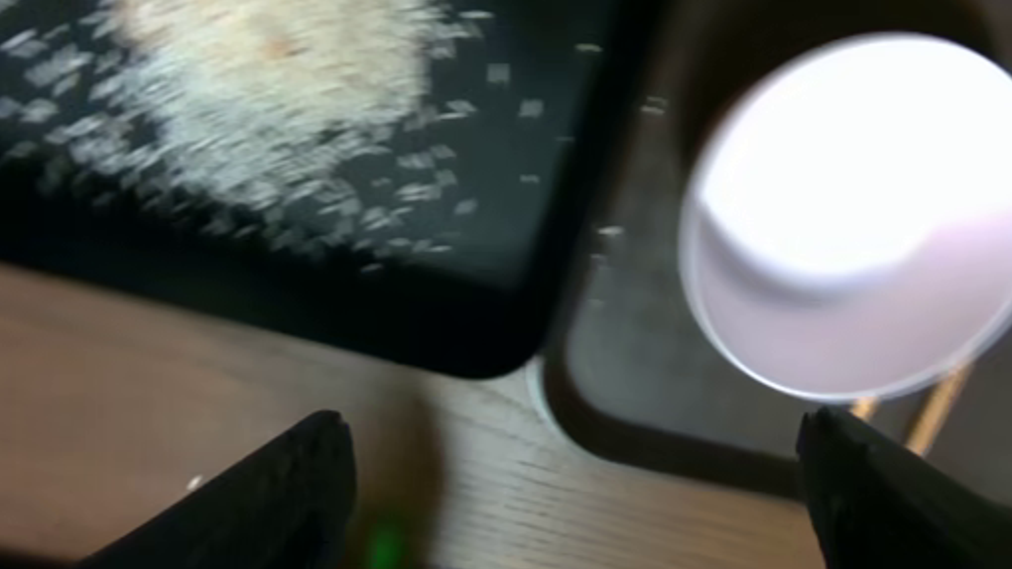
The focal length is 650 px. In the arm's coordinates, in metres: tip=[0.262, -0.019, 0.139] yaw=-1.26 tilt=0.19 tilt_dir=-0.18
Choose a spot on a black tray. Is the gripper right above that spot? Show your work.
Black tray: at (441, 310)
Where the gripper would land: (534, 191)
Gap right in the picture ~ -0.035 m
Gap up in the picture ~ -0.044 m
Picture right, in the arm's axes = (cos(yaw), sin(yaw)) = (cos(-1.26), sin(-1.26)) = (0.306, -0.952)
Picture up, in the arm's axes = (-sin(yaw), cos(yaw)) = (0.952, 0.306)
Move = gap right * picture right + gap up * picture up = -0.035 * (0.306, -0.952) + (-0.044) * (0.952, 0.306) = (-0.053, 0.020) m
Goal = tip + move = (0.262, -0.019) + (-0.053, 0.020) = (0.209, 0.001) m
Length of the move = sqrt((-0.053)**2 + 0.020**2) = 0.057 m
Lined up (within 0.02 m)? 0.057 >= 0.02, so no
